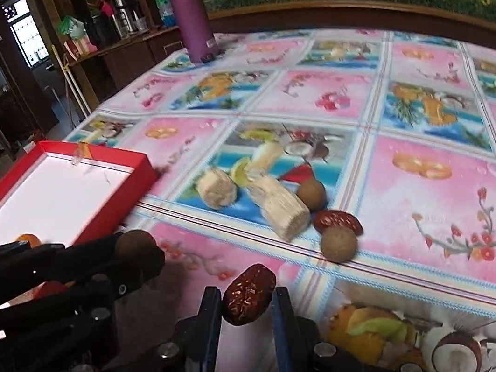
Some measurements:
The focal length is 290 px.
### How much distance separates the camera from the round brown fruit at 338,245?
Roughly 0.157 metres from the viewpoint.

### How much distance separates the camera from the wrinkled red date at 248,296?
Roughly 0.113 metres from the viewpoint.

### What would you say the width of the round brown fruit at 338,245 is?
It's about 0.021 metres across.

